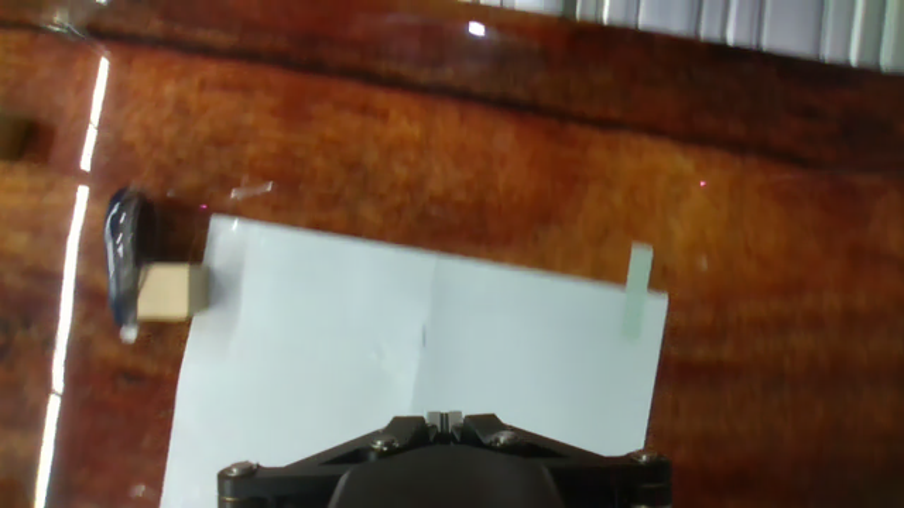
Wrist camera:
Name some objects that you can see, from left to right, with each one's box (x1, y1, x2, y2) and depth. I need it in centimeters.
wooden block: [0, 113, 31, 161]; 40.3 cm
wooden block: [137, 262, 208, 322]; 38.2 cm
white paper sheet: [161, 216, 667, 507]; 41.1 cm
pale green tape strip: [622, 243, 653, 340]; 40.7 cm

